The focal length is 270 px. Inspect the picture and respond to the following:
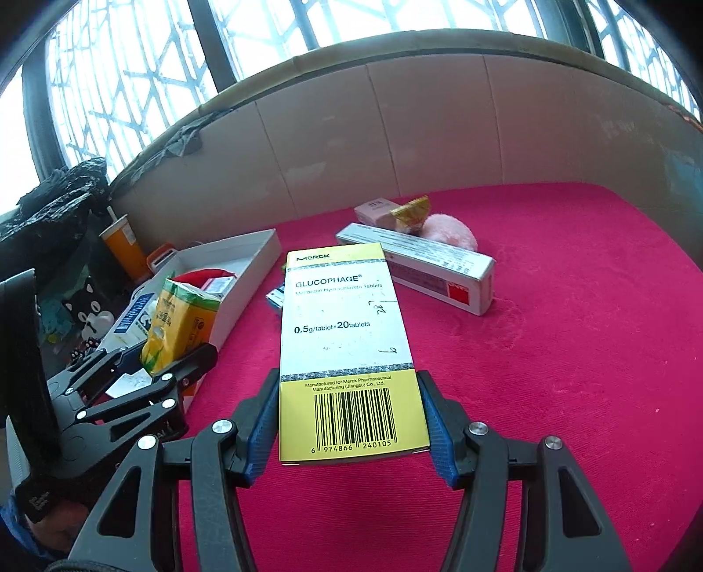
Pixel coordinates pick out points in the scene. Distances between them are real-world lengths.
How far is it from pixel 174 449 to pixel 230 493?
0.097ft

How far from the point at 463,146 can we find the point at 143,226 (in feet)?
2.411

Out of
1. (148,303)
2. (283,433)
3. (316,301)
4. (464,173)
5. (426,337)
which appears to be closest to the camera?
(283,433)

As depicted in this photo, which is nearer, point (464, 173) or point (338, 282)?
point (338, 282)

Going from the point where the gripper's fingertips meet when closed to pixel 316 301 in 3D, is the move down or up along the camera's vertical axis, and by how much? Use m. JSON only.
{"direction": "up", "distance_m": 0.038}

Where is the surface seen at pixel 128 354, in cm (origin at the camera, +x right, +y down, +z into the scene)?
(-16.0, 3.7, 14.9)

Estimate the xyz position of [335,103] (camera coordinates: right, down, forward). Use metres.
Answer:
(-0.017, -0.316, 0.343)

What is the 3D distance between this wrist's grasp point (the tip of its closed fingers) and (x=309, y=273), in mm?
57

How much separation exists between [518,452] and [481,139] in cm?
45.5

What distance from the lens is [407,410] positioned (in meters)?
0.094

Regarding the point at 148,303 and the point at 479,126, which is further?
the point at 479,126

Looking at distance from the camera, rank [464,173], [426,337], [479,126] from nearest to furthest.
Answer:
[426,337], [479,126], [464,173]

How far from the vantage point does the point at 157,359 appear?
14.9 cm

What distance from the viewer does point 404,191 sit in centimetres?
43.3

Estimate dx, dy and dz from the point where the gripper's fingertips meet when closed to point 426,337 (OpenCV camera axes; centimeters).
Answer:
(6.3, -1.0, 8.0)

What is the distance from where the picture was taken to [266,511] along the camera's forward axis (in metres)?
0.133

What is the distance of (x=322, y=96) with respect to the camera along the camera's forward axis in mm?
337

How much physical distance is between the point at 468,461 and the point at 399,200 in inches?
16.86

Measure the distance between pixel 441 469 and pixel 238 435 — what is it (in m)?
0.064

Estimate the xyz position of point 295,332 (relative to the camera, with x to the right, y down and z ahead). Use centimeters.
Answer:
(-2.2, 1.3, 11.8)

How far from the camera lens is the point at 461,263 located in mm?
197

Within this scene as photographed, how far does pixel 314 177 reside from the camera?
0.435 metres

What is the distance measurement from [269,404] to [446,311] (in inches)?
6.91

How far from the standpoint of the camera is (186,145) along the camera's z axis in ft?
1.230

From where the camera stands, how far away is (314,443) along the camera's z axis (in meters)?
0.087

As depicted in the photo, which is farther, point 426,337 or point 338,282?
point 426,337

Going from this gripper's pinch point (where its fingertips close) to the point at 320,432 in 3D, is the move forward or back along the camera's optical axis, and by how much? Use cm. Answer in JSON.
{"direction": "back", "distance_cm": 4.0}
